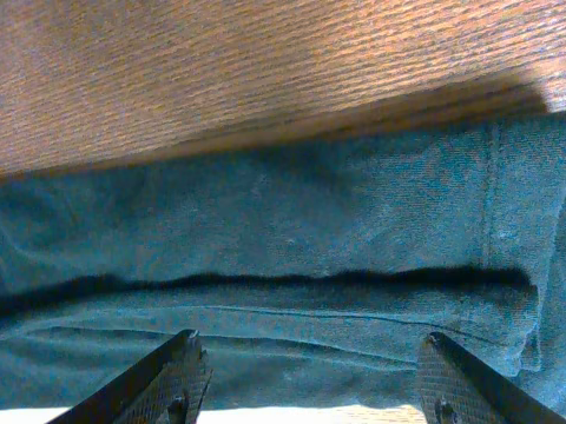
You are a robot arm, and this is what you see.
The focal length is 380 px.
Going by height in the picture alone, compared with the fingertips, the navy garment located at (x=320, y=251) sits higher.
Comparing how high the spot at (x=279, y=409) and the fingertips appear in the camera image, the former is lower.
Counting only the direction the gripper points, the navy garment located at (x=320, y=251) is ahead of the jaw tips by 6 centimetres.
